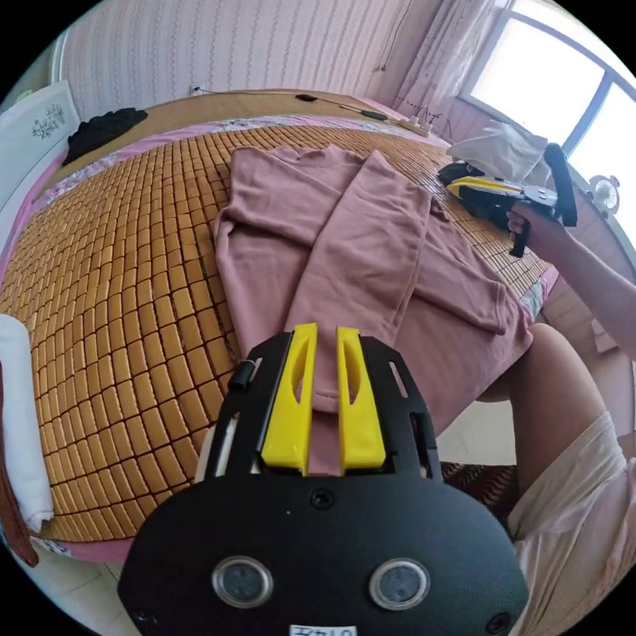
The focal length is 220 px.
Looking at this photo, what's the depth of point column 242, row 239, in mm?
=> 306 mm
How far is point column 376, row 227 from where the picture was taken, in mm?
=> 379 mm
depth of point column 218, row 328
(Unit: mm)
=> 250 mm
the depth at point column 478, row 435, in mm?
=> 796 mm
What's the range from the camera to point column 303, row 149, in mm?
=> 500 mm
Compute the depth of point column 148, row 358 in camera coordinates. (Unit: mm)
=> 216 mm
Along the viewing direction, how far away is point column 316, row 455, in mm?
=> 196 mm
